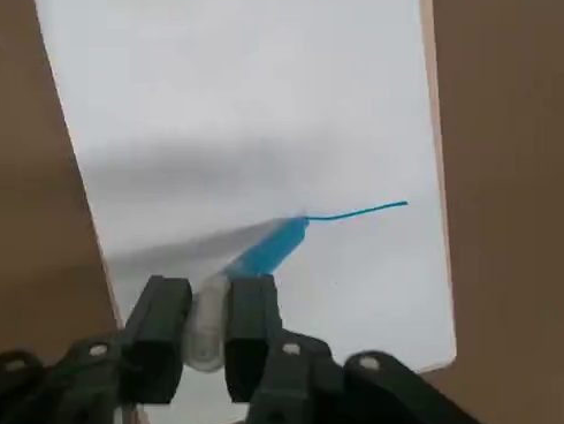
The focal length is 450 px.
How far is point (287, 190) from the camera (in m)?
0.273
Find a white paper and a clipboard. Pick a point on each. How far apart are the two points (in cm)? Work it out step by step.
White paper: pixel (248, 107), depth ≈ 26.1 cm
Clipboard: pixel (428, 38), depth ≈ 27.2 cm
Difference across the image ≈ 11.9 cm
Depth difference = 27.2 - 26.1 = 1.1 cm
Straight-line distance = √(difference across the image² + depth difference²) = √(11.9² + 1.1²) = 12.0 cm
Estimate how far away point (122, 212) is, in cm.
26.0
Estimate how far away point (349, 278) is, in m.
0.290
